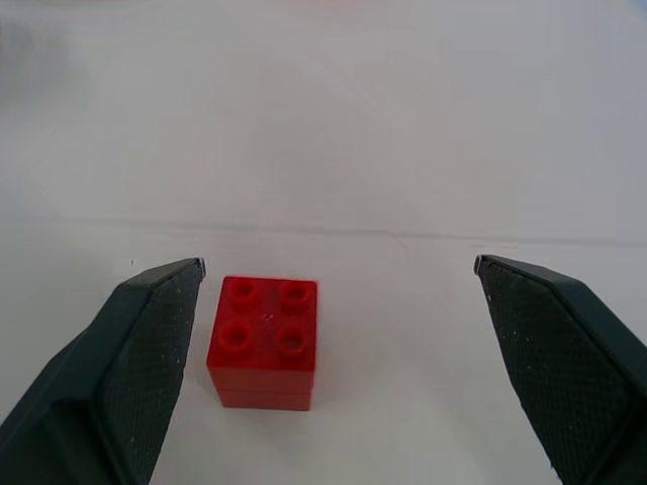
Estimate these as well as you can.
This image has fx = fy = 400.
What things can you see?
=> I can see a red toy brick with four studs on a pale surface, with my two dark gripper fingers at the sides.
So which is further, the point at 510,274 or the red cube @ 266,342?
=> The red cube @ 266,342, I'd say.
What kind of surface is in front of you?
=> A smooth, whitish-grey surface
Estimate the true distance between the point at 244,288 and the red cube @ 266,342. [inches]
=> It comes to 0.8 inches.
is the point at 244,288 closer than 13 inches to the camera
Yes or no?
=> yes
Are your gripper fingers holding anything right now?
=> No, there is nothing held between my gripper fingers.
